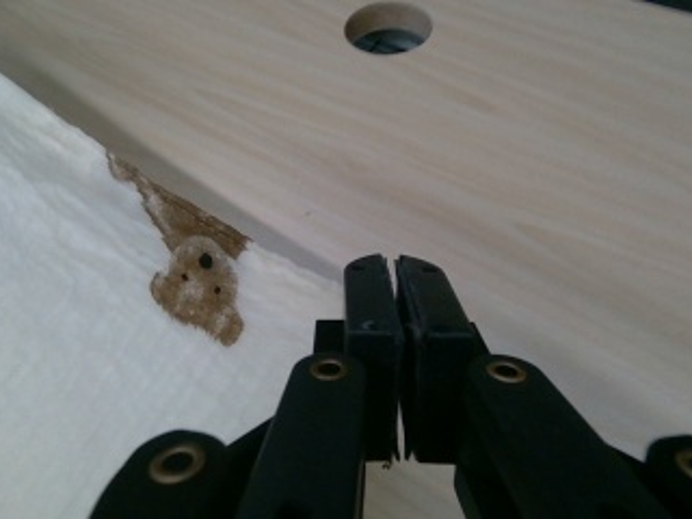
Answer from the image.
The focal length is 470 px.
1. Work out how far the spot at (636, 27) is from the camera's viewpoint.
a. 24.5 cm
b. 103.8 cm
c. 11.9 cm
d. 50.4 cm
a
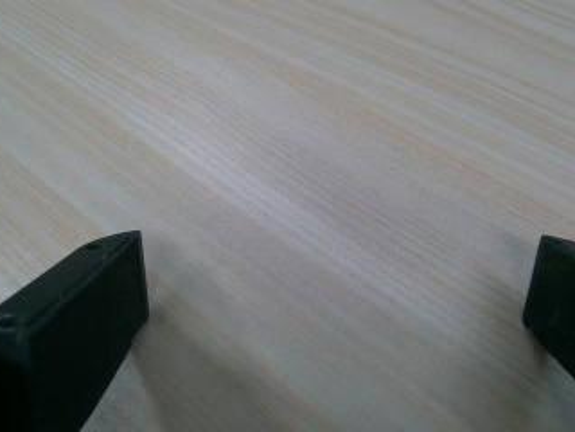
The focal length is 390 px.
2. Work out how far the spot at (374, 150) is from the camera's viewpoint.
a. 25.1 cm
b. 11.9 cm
b
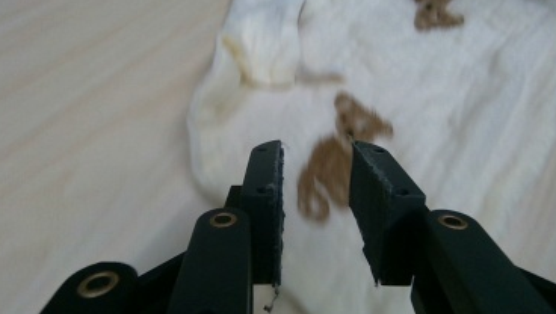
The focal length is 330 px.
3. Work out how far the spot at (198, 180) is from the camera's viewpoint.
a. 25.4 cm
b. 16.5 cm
b
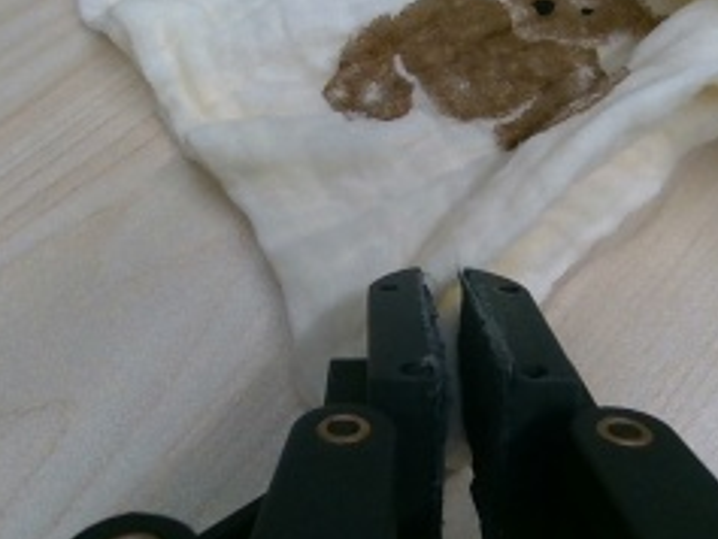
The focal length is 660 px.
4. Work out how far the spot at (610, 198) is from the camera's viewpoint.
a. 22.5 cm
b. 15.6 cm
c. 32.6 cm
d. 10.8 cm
d
